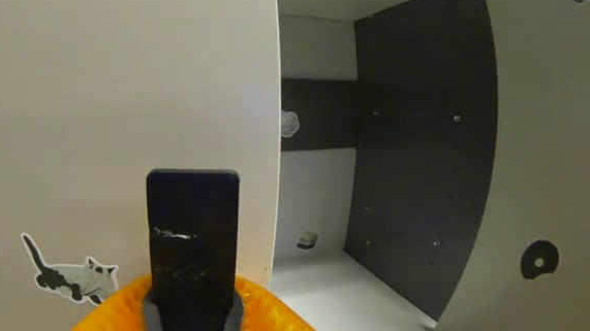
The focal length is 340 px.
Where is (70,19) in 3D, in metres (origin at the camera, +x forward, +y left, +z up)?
(0.115, 0.100, 0.078)

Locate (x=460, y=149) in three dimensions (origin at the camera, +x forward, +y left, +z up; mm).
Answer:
(344, -189, 15)

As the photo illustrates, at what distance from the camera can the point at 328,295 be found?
0.469 m

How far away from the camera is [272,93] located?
0.491 feet

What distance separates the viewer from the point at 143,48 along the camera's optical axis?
0.424 feet

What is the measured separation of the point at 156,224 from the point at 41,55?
0.348ft

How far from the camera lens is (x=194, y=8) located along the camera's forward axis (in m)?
0.133

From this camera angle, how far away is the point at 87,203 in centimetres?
13.4

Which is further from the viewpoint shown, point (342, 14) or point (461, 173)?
point (342, 14)

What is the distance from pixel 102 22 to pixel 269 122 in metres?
0.095

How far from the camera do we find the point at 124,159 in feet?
0.445

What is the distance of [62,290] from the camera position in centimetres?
13.7

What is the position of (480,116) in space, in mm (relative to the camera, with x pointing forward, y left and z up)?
(304, -198, 49)

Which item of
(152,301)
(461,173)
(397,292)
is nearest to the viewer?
(152,301)

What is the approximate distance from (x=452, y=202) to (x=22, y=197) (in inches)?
15.60

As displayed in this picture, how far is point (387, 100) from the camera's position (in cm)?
47.3

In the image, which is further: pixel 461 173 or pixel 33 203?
pixel 461 173

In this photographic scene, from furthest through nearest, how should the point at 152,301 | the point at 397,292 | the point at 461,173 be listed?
the point at 397,292 > the point at 461,173 > the point at 152,301

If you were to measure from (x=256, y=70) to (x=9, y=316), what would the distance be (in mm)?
220

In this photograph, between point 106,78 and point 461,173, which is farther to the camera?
point 461,173

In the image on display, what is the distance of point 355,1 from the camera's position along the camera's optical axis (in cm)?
40.5

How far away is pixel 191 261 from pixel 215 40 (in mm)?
107

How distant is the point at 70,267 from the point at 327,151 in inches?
18.31
